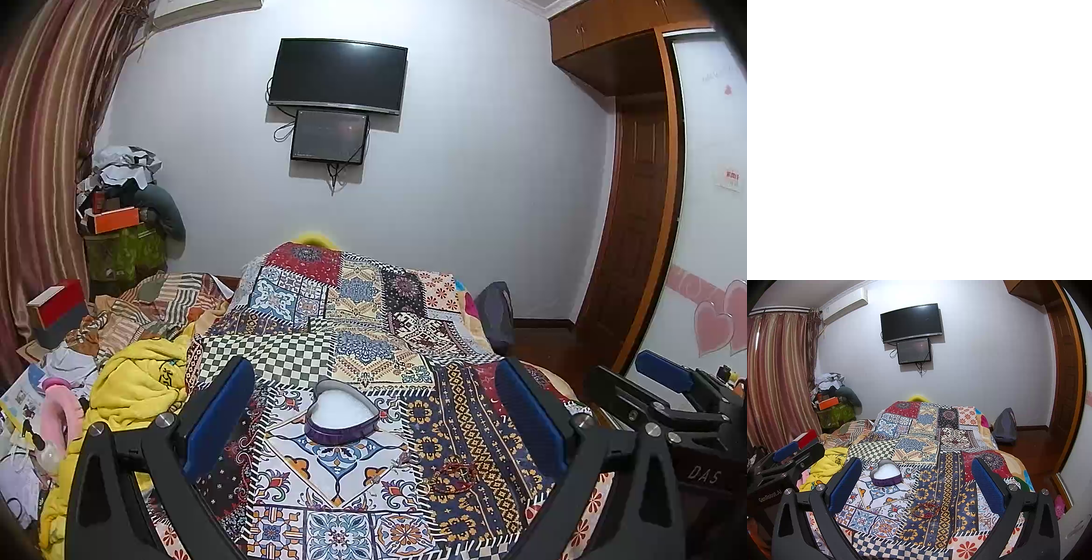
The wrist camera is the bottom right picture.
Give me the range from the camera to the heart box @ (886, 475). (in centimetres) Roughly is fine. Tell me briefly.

Along the camera's viewing axis, the heart box @ (886, 475) is 40cm out.

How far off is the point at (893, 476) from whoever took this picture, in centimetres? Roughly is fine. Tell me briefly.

From where the picture was taken, the point at (893, 476) is about 39cm away.

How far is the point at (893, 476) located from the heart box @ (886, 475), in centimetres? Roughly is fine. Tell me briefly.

distance from the point at (893, 476) to the heart box @ (886, 475) is roughly 2cm

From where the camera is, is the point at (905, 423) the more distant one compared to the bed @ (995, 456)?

yes

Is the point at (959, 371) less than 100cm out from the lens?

no

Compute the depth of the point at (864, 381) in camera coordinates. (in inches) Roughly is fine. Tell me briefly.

From where the picture was taken, the point at (864, 381) is about 69in away.

